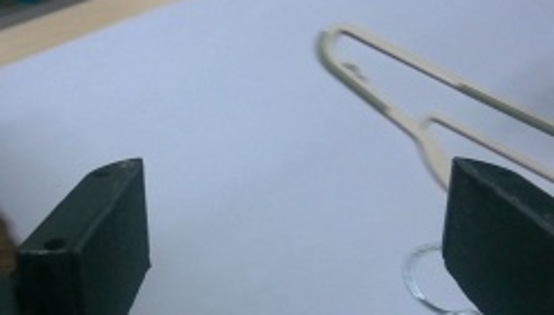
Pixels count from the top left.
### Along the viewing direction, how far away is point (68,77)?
Close to 40.7 cm.

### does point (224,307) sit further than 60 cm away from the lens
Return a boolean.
False

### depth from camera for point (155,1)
About 53.7 cm.

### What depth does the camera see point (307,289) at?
It's 28.1 cm away.

